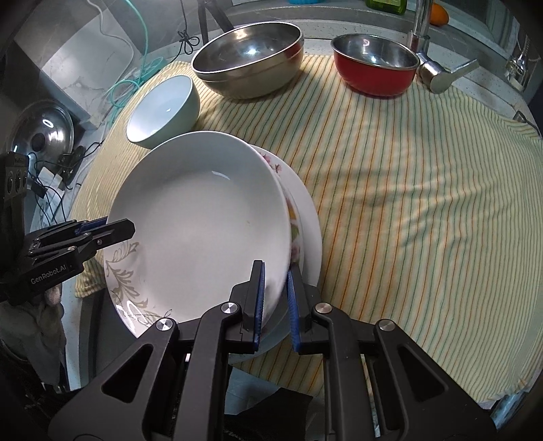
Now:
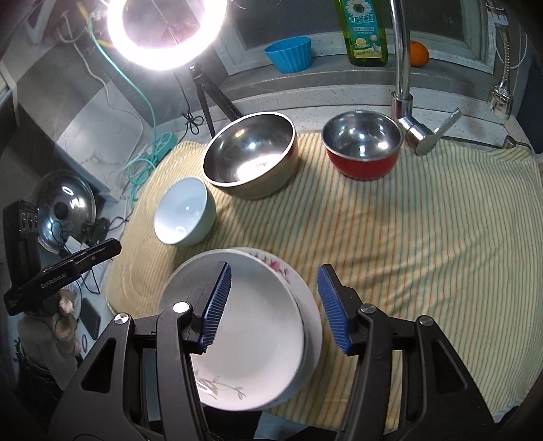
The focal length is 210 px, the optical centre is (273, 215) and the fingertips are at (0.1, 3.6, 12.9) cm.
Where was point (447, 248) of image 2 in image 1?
[462, 183]
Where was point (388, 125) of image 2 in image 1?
[402, 52]
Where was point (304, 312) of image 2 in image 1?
[299, 217]
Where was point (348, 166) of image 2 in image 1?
[356, 74]
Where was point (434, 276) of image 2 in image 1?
[450, 210]
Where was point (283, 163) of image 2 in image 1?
[285, 58]
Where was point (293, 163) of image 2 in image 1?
[294, 67]
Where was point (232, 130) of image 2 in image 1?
[233, 34]
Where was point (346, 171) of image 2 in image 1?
[354, 83]
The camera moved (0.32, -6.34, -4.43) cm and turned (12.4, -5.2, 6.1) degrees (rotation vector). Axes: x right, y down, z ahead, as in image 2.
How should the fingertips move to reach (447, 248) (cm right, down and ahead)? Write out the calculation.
In image 1: (462, 183)
Lens distortion: too large to triangulate
Estimated depth ≈ 18.2 cm
Right of the camera ≈ 20.6 cm
Down from the camera ≈ 4.0 cm
From the fingertips = (right, down, depth) - fingertips = (20.6, 4.0, 18.2) - (0.1, 3.6, 12.9) = (20.5, 0.4, 5.3) cm
Would closing now pinch that exact spot? no
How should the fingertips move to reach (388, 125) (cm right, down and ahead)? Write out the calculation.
In image 1: (402, 52)
Lens distortion: too large to triangulate
Estimated depth ≈ 24.0 cm
Right of the camera ≈ 16.0 cm
Down from the camera ≈ -12.5 cm
From the fingertips = (right, down, depth) - fingertips = (16.0, -12.5, 24.0) - (0.1, 3.6, 12.9) = (15.9, -16.1, 11.1) cm
Would closing now pinch that exact spot? no
